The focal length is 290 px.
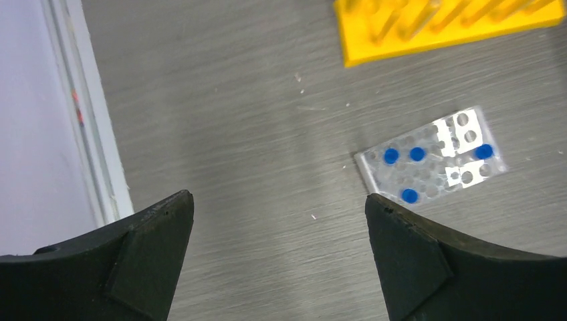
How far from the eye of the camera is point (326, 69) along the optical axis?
1.111 ft

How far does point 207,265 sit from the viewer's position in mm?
358

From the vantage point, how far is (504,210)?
1.065 feet

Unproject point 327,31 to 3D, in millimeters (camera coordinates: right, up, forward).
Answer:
(53, 154, 337)

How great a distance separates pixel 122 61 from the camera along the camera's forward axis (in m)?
0.36

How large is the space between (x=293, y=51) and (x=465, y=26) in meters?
0.19

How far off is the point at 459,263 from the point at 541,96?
36.1 cm

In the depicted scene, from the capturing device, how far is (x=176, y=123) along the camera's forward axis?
0.36 meters

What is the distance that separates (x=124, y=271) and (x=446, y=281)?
0.09m

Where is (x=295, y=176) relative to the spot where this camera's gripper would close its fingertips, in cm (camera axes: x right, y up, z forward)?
(1.8, 0.1, 19.6)

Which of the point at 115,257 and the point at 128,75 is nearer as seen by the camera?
the point at 115,257

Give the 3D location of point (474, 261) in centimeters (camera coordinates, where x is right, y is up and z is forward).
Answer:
(4.3, -2.2, 6.5)

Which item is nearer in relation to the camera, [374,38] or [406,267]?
[406,267]

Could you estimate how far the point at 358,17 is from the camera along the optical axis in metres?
0.32

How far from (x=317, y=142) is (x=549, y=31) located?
0.28 m

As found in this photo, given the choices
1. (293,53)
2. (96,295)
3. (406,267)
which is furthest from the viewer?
(293,53)

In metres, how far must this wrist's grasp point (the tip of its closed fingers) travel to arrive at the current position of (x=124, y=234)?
0.08

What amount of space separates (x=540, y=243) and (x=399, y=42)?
27.5 centimetres

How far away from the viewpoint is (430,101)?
32.9cm

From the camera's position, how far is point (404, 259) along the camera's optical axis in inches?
3.98

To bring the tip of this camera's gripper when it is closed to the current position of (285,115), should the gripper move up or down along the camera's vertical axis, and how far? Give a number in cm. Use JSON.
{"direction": "up", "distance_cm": 7.4}

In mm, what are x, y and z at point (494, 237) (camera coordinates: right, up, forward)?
(241, -86, 326)

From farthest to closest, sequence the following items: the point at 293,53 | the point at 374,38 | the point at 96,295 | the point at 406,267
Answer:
the point at 293,53 > the point at 374,38 > the point at 406,267 > the point at 96,295

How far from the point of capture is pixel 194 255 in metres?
0.36

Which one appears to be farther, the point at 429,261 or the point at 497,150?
the point at 497,150

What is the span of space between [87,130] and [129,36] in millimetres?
132

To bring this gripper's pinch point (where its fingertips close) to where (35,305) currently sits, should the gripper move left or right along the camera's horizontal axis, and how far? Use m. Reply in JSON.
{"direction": "left", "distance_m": 0.047}
